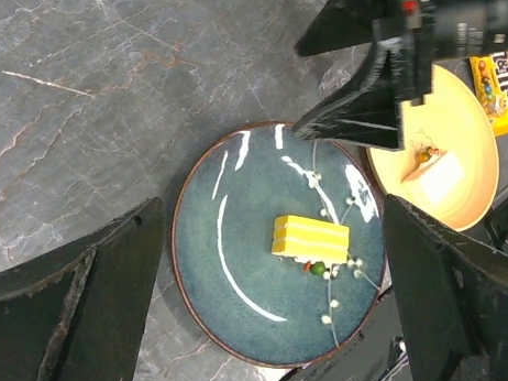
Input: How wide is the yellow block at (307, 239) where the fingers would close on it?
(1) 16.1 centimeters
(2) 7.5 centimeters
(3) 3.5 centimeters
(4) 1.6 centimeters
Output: 3
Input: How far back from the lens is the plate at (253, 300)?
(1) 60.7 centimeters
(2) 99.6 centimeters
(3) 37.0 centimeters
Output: 3
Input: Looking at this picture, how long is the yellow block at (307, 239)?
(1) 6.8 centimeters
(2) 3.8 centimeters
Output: 1
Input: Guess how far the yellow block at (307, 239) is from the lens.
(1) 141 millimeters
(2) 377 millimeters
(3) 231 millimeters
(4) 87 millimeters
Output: 2
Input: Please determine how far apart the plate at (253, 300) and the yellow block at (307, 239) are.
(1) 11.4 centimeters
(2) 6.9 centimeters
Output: 2
